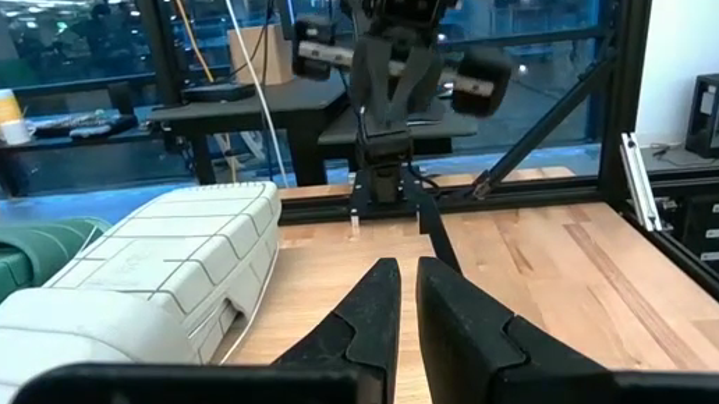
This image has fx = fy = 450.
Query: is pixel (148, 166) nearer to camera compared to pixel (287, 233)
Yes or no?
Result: no
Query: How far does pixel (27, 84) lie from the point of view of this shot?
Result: about 130.8 inches
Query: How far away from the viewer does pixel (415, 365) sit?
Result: about 18.0 inches
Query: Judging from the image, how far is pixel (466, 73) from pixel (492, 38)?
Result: about 131.2 inches
